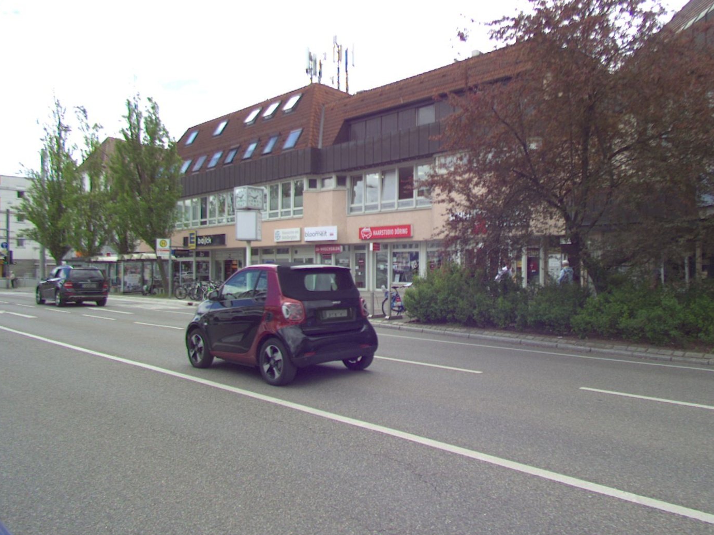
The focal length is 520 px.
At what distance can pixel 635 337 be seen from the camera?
9999 mm

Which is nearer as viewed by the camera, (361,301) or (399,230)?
(361,301)

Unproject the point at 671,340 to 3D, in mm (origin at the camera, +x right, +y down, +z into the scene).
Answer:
(6147, 1393, 9712)

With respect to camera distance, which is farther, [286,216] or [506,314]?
[286,216]

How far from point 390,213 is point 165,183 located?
1582 centimetres

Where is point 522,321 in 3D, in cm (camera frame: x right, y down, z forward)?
(452, 143, 1377)

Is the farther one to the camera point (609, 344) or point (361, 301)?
point (609, 344)

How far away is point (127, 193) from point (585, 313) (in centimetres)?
2984

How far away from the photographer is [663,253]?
10497 mm

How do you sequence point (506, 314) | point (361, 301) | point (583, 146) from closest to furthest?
point (361, 301), point (506, 314), point (583, 146)

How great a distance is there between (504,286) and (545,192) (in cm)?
307

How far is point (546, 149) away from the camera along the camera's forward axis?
1200cm

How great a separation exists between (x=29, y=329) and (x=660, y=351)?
48.5ft

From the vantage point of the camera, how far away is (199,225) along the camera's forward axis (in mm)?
39839

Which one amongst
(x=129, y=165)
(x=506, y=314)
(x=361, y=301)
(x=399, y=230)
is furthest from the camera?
(x=129, y=165)

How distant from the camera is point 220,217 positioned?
39434 mm

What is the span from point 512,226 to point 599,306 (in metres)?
3.22

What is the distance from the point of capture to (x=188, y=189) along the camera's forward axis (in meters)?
40.1

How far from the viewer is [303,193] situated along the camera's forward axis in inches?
1406

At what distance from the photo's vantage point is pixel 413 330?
617 centimetres

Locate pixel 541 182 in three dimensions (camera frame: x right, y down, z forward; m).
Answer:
(4.34, -1.94, 11.81)

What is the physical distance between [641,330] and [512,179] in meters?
5.74

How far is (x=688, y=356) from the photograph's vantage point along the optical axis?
8.56 metres
